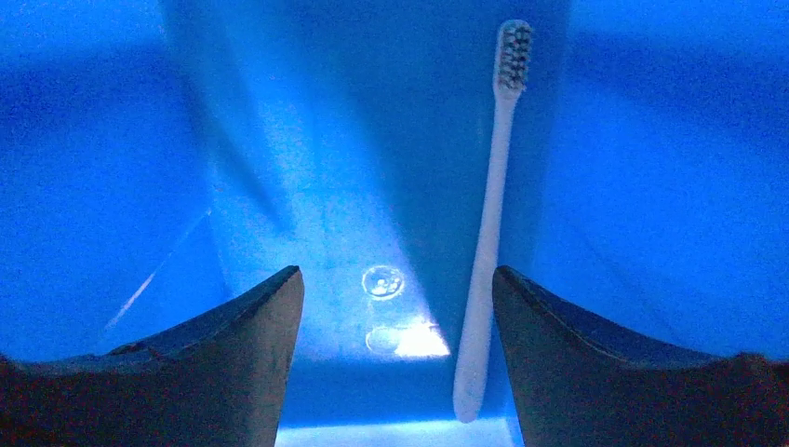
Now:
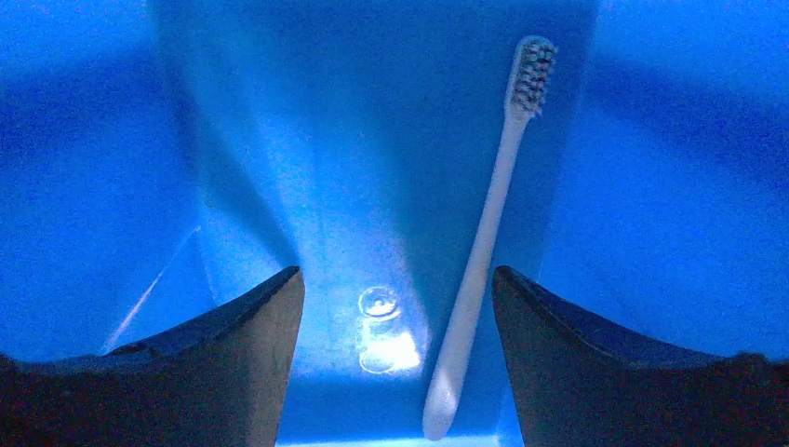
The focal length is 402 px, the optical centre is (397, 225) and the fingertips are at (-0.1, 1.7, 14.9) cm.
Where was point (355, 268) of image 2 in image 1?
[357, 249]
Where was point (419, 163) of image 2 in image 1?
[414, 143]
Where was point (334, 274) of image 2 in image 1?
[337, 255]
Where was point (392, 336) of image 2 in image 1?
[396, 316]
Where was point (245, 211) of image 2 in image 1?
[250, 196]
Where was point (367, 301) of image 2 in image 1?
[371, 280]
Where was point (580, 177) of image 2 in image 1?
[570, 149]
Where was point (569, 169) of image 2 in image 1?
[559, 143]
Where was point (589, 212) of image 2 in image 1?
[582, 187]
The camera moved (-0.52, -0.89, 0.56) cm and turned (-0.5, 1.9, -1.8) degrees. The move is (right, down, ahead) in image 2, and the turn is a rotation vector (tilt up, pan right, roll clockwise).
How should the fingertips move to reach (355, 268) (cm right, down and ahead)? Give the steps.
Match in image 1: (357, 249)
Lens distortion: small
With the camera's turn undone = (357, 249) rotated by (0.5, -1.9, 1.8) degrees = (343, 244)
Parallax in y = 244 - 268 = -24 px
Pixels from centre = 244 - 225 = 19 px
Depth = (focal length · move down - pixels from centre · move ahead) / parallax = (402 · (-0.89) - 19 · 0.56) / (-24) = (-357.78 - 10.64) / (-24) = -368.42 / (-24) = 15.4 cm
Right of the camera = (x - centre x) · depth / focal length = (355 - 397) · 15.4 / 402 = -1.6 cm
Down from the camera = (y - centre y) · depth / focal length = (268 - 225) · 15.4 / 402 = 1.6 cm
Offset = (right, down, depth) - fingertips = (-1.6, 1.6, 15.4) - (-0.1, 1.7, 14.9) = (-1.5, -0.1, 0.5) cm
Between the fingers? yes
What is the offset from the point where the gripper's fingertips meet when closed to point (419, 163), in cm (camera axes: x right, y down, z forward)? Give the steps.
Match in image 1: (414, 143)
Lens distortion: small
With the camera's turn undone = (414, 143) rotated by (0.5, -1.9, 1.8) degrees = (403, 140)
Parallax in y = 140 - 163 = -23 px
Pixels from centre = 140 - 225 = -85 px
Depth = (focal length · move down - pixels from centre · move ahead) / parallax = (402 · (-0.89) - (-85) · 0.56) / (-23) = (-357.78 - (-47.6)) / (-23) = -310.18 / (-23) = 13.5 cm
Right of the camera = (x - centre x) · depth / focal length = (419 - 397) · 13.5 / 402 = 0.7 cm
Down from the camera = (y - centre y) · depth / focal length = (163 - 225) · 13.5 / 402 = -2.1 cm
Offset = (right, down, depth) - fingertips = (0.7, -2.1, 13.5) - (-0.1, 1.7, 14.9) = (0.8, -3.8, -1.4) cm
Between the fingers? no
